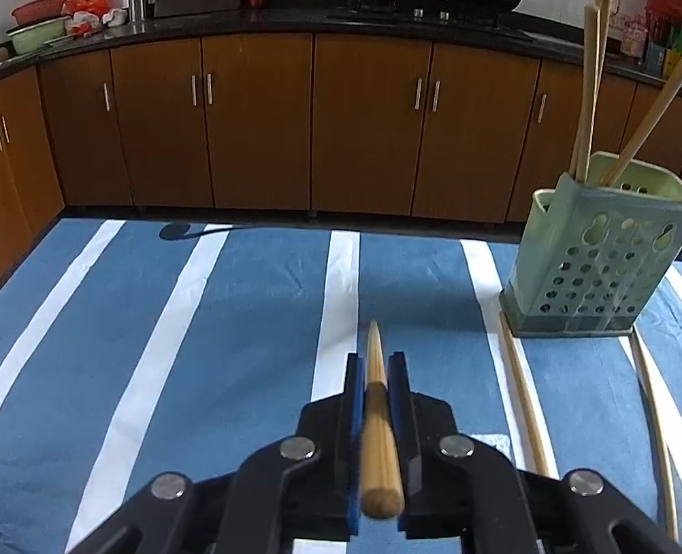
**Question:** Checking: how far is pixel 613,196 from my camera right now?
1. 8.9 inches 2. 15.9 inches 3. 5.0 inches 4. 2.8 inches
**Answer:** 1

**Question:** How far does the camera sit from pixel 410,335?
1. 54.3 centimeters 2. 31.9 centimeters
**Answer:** 2

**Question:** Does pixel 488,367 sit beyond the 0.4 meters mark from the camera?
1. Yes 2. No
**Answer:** 2

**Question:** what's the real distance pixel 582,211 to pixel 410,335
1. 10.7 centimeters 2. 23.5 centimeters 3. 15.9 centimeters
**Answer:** 3

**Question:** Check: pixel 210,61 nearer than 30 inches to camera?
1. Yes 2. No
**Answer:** 2

